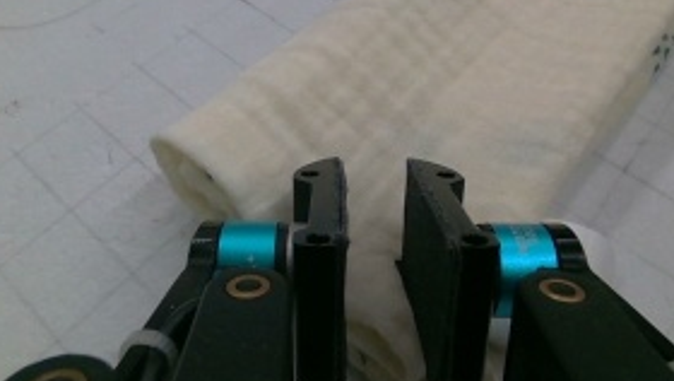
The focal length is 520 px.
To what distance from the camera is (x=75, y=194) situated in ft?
0.405

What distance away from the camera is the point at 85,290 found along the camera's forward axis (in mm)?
111

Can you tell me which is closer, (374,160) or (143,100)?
(374,160)

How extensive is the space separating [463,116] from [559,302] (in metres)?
0.065

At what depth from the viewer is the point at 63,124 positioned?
0.441 ft

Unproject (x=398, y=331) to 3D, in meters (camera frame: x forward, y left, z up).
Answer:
(0.090, -0.010, -0.024)

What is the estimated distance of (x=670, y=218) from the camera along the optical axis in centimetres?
12.7

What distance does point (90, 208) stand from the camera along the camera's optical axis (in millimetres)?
122

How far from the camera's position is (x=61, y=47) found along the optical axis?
0.487ft

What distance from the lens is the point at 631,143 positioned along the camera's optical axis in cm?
13.9

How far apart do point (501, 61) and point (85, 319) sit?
117 mm

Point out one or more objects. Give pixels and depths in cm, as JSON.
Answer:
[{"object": "cloth", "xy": [487, 61], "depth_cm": 13.8}]

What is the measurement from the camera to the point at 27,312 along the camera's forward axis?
0.108 metres

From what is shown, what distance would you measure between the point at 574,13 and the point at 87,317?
0.481 feet

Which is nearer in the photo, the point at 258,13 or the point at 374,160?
the point at 374,160

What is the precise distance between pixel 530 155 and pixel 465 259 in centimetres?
5.0

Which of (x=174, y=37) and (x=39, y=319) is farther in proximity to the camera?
(x=174, y=37)

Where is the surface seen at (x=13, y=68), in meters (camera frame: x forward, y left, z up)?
(0.143, 0.091, 0.034)
